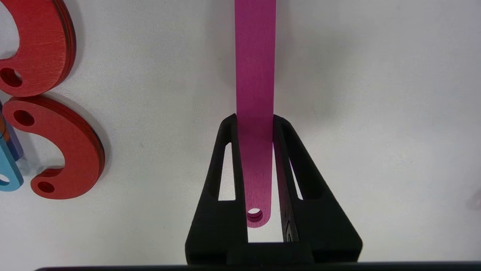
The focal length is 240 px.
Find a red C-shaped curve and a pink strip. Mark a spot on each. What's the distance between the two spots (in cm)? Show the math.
Red C-shaped curve: at (37, 115), depth: about 12.9 cm
Pink strip: at (253, 153), depth: about 12.0 cm
Difference in the image plane: about 11.6 cm
Depth difference = 12.9 - 12.0 = 0.9 cm
Distance = sqrt(difference in the image plane^2 + depth difference^2) = sqrt(11.6^2 + 0.9^2) = 11.6 cm
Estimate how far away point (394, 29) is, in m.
0.118
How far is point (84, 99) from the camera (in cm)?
13.3
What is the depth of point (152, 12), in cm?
11.2
